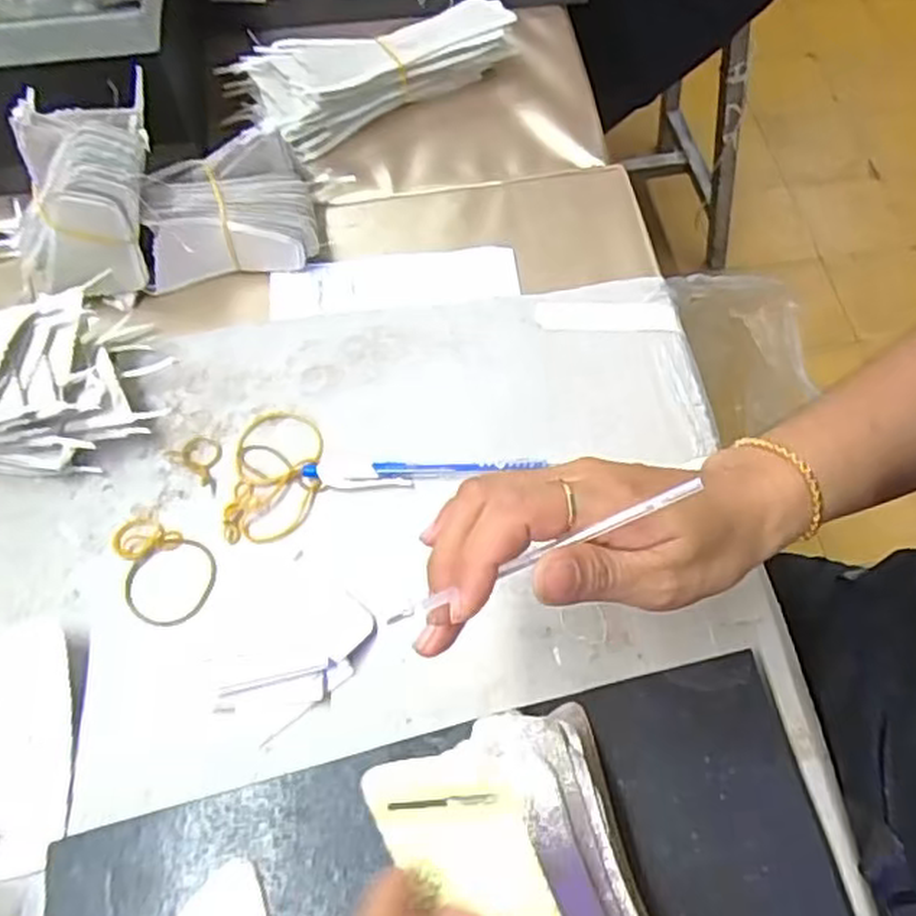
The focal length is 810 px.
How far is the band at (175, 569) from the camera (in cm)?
39.9
